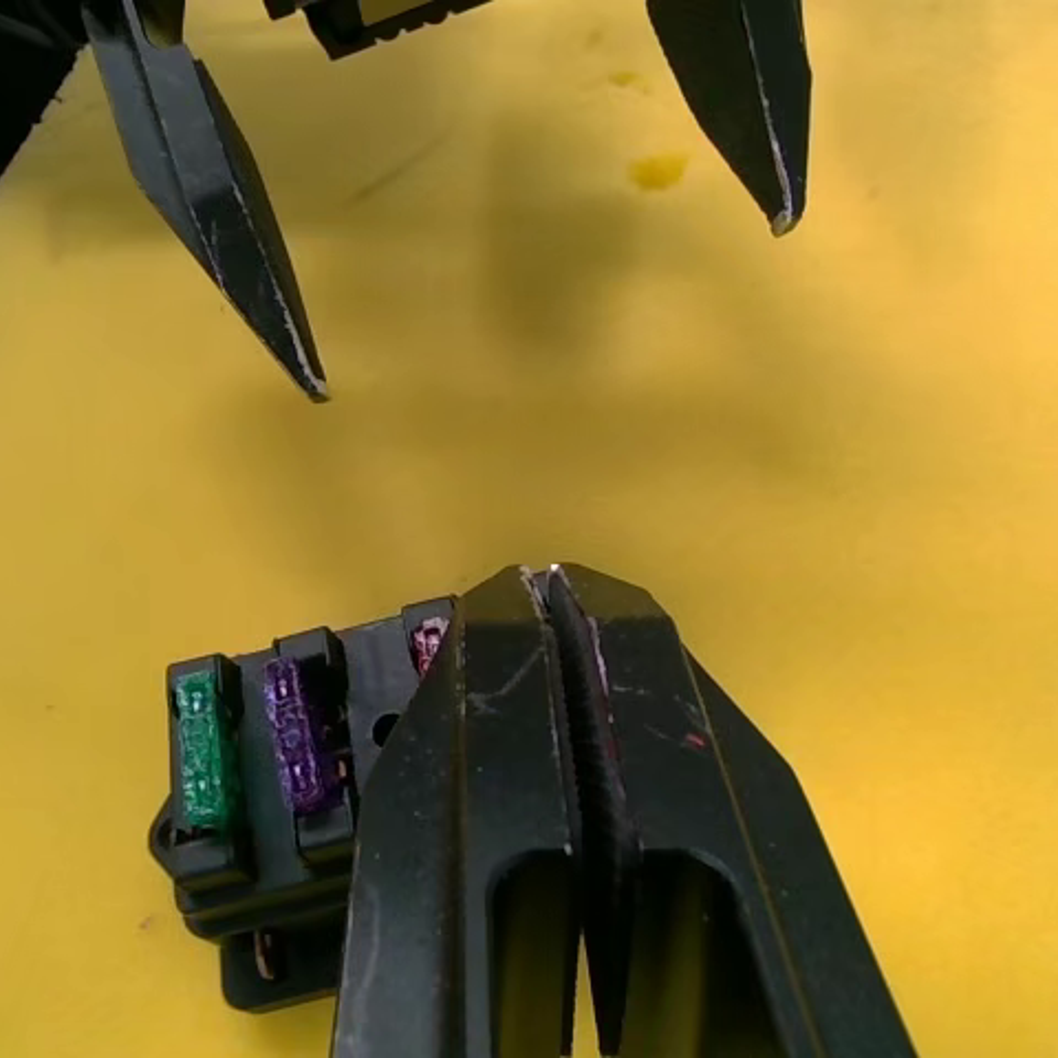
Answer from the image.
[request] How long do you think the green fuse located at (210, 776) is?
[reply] 0.8 inches
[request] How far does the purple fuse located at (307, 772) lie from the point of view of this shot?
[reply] 4.4 inches
